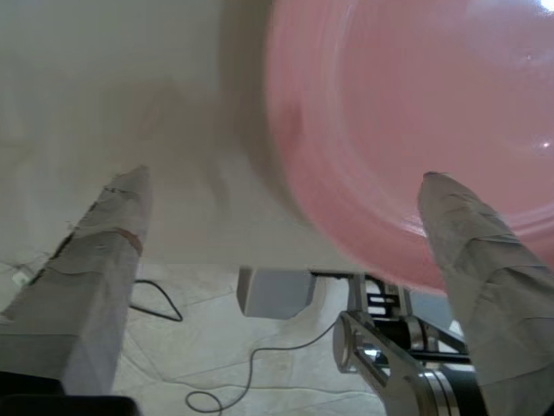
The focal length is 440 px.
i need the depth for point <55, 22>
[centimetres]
15.7 centimetres
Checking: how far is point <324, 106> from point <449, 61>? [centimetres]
5.0 centimetres
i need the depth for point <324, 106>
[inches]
7.1 inches
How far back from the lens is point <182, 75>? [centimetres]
17.0 centimetres
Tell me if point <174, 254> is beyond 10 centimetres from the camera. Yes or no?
yes
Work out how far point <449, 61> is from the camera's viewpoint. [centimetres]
17.3 centimetres
